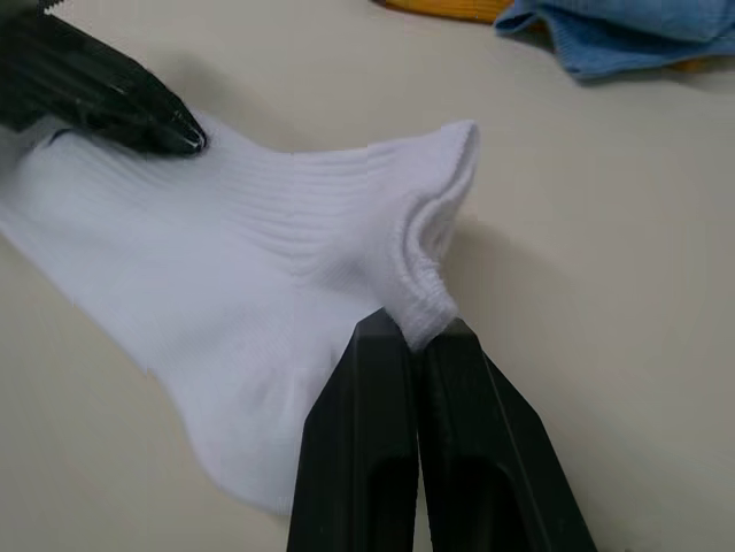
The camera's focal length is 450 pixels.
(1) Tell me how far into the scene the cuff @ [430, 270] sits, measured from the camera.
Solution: Approx. 0.075 m
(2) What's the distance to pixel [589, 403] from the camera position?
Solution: Approx. 0.111 m
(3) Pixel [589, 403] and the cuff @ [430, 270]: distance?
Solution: Approx. 0.066 m
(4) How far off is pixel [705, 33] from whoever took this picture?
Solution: Approx. 0.164 m
